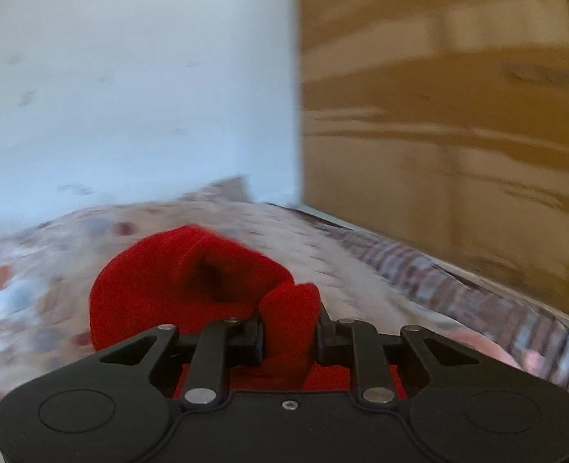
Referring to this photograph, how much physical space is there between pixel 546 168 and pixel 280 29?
4.673 feet

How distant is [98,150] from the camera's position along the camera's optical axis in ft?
3.841

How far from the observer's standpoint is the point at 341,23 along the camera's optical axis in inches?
41.12

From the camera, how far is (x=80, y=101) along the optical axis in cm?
106.7

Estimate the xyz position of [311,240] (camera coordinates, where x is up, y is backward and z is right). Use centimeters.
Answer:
(-2.1, -67.2, 5.9)

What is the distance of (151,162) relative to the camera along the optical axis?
1.294 m

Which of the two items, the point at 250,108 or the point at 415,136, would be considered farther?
the point at 250,108

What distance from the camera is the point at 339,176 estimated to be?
1.290 metres

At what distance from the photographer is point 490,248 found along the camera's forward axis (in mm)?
685

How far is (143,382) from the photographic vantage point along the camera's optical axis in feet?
0.201

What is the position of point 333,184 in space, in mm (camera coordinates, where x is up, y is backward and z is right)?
(211, -1342, 220)

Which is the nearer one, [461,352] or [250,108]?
[461,352]

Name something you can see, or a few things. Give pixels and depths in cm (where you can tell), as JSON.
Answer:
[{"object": "red garment", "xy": [189, 276]}, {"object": "white wall", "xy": [124, 76], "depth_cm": 113.2}]

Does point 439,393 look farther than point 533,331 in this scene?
No

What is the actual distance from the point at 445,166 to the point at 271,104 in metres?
0.982

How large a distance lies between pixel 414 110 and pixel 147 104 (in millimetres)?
1126

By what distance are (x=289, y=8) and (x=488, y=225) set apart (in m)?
1.478

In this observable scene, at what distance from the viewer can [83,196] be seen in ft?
3.898
